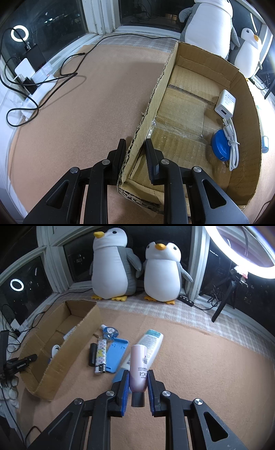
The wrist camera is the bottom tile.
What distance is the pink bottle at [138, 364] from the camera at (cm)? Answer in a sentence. The distance from the camera to the pink bottle at [138, 364] is 11.3 cm.
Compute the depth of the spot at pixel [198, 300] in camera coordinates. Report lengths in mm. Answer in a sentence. From the lens, the spot at pixel [198, 300] is about 341 mm away.
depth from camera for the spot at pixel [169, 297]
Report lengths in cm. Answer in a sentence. The range from the camera to the spot at pixel [169, 297] is 30.3 cm.
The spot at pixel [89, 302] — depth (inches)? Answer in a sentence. The estimated depth of the spot at pixel [89, 302] from the camera is 9.6 in.
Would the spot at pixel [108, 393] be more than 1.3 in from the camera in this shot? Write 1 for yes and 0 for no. 1
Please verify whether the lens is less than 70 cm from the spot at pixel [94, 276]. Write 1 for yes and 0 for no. 1
